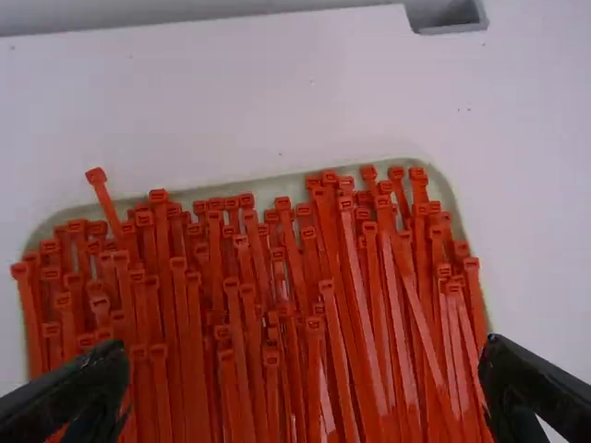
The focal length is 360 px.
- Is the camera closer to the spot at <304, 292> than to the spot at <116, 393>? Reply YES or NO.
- NO
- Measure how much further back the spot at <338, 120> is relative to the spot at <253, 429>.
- around 6 cm
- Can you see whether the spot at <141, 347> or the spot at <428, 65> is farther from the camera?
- the spot at <428, 65>
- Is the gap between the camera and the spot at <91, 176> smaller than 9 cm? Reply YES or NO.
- NO
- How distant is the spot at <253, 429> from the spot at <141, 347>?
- around 7 cm
